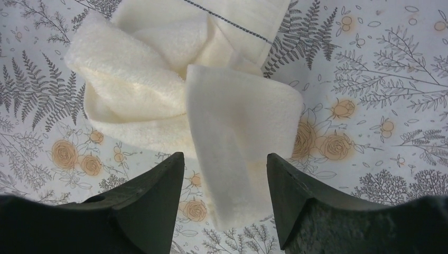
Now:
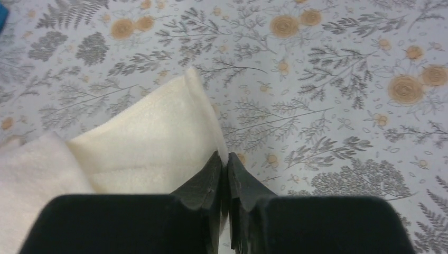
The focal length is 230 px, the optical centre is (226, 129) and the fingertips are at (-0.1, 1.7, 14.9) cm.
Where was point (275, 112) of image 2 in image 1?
[431, 70]
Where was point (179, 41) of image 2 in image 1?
out of view
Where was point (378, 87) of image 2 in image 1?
out of view
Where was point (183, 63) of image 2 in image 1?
out of view
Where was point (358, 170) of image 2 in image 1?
out of view
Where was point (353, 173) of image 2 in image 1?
out of view
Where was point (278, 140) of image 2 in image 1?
[410, 108]
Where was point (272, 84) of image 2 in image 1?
out of view
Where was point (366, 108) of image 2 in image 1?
out of view
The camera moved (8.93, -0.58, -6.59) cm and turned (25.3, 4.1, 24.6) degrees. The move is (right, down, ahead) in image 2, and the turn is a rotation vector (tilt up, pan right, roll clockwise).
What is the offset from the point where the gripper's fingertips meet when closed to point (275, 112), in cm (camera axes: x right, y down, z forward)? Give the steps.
Match in image 1: (431, 70)
Lens distortion: small
With the camera's turn undone = (431, 70) rotated by (-25.3, -4.1, -24.6) degrees = (372, 104)
Disparity in x = 372 − 275 = 97 px
Pixels from centre = 372 − 226 = 146 px
Depth = (focal length × move right − pixels from centre × move ahead) / disparity = (230 × 8.93 − 146 × (-6.59)) / 97 = (2053.9 − (-962.14)) / 97 = 3016.04 / 97 = 31.1 cm
Right of the camera = (x − centre x) × depth / focal length = (275 − 226) × 31.1 / 230 = 6.6 cm
Down from the camera = (y − centre y) × depth / focal length = (112 − 129) × 31.1 / 230 = -2.3 cm
From the fingertips = (right, down, depth) − fingertips = (6.6, -2.3, 31.1) − (-0.1, 1.7, 14.9) = (6.7, -4.0, 16.2) cm
Between the fingers? no
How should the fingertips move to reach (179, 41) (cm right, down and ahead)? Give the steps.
Match in image 1: out of view, so can't triangulate
Depth ≈ 35.8 cm
Right of the camera ≈ -7.2 cm
Down from the camera ≈ -13.9 cm
From the fingertips = (right, down, depth) − fingertips = (-7.2, -13.9, 35.8) − (-0.1, 1.7, 14.9) = (-7.1, -15.6, 20.9) cm
Between the fingers? no
